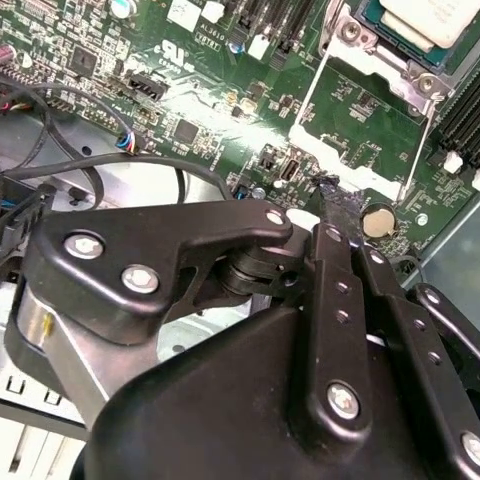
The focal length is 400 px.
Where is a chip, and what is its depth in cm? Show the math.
Pixel: (83, 62)
Endpoints: (71, 58), (95, 66)
Span in pixels = √((95 − 71)² + (66 − 58)²) = 25 px
Real span ≈ 1.2 cm
Distance = focal length × real span ÷ span in pixels = 400 × 1.2 ÷ 25 = 19.2 cm
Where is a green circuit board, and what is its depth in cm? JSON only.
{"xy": [236, 102], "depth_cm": 20.8}
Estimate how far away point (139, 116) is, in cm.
21.1
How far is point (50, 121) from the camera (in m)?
0.21
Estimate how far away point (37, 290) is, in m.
0.07
